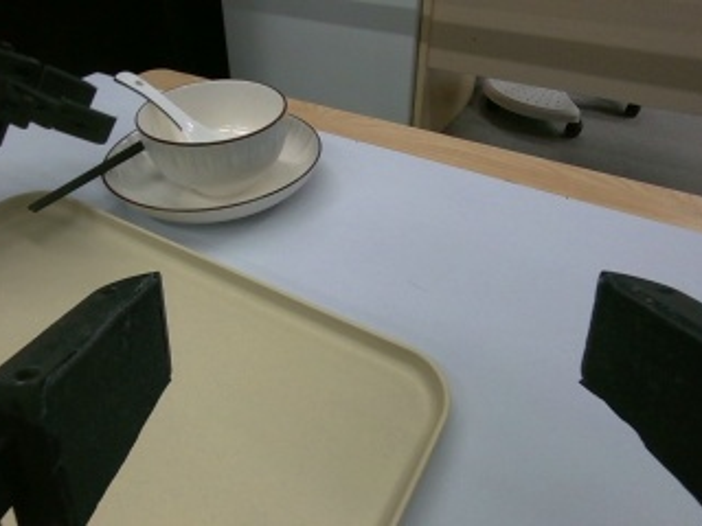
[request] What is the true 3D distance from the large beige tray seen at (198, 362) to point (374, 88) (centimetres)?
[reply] It's about 142.7 cm.
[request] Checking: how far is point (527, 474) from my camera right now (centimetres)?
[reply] 22.3 cm or so.
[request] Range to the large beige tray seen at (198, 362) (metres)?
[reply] That's 0.266 m.
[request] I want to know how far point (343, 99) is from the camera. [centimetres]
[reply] It's roughly 161.6 cm from the lens.
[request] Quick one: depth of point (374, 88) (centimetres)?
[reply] Approximately 154.2 cm.
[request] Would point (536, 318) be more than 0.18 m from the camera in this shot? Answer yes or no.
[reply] Yes.
